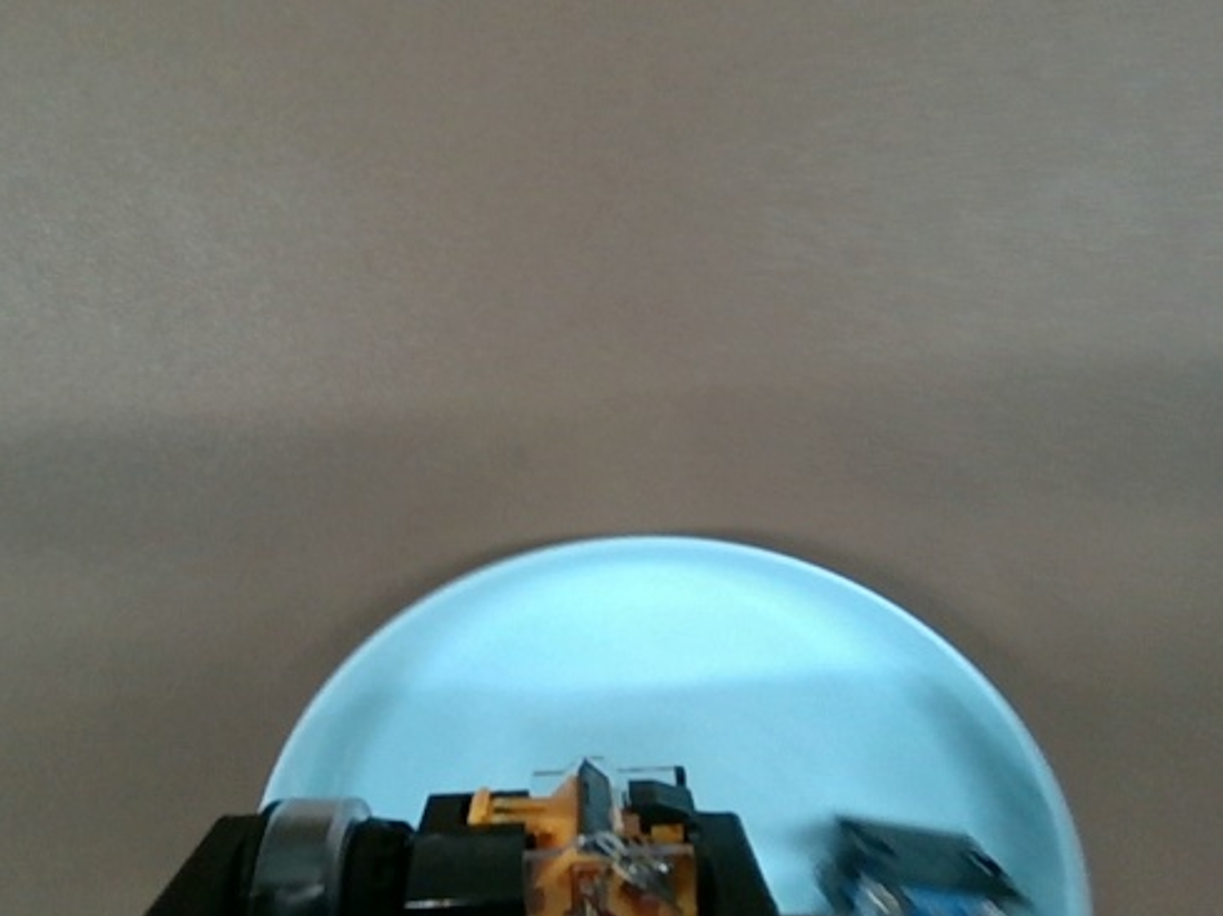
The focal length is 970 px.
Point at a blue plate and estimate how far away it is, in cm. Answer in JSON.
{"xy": [730, 662], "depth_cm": 21.7}
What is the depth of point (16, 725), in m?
0.235
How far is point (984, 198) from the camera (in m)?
0.202
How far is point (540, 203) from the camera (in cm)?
20.8
